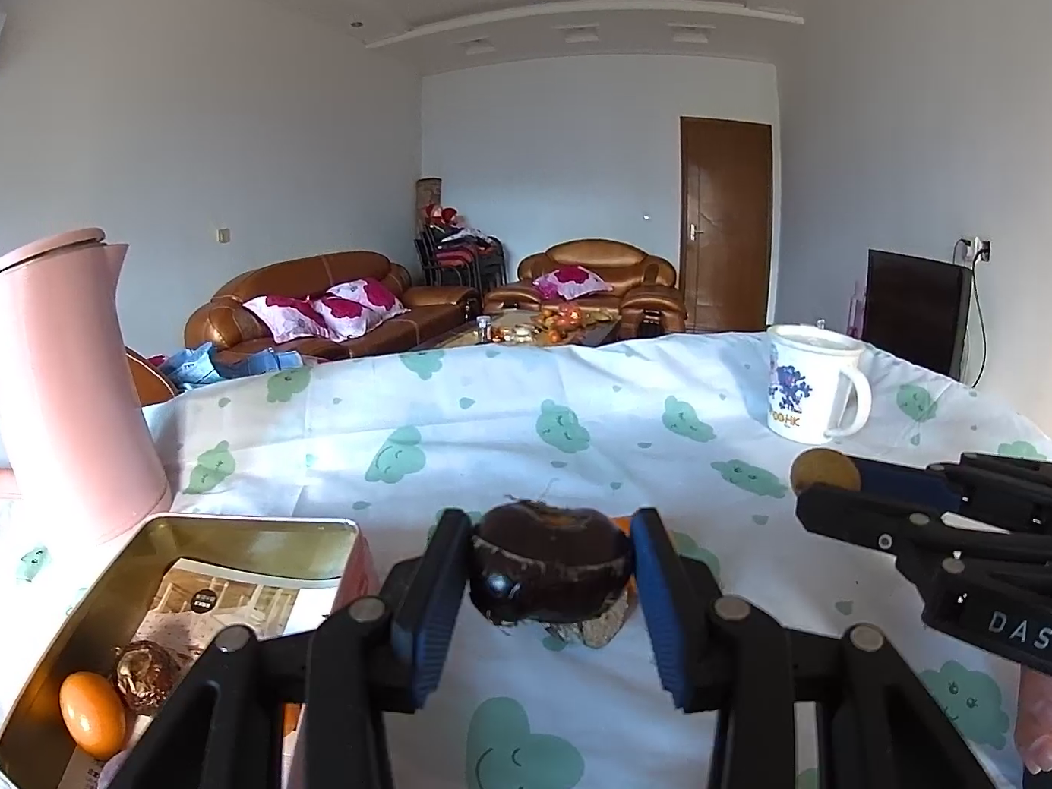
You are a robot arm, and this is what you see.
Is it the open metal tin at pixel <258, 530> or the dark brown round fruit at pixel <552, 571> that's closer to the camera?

The dark brown round fruit.

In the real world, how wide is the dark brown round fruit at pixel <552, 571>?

0.037 m.

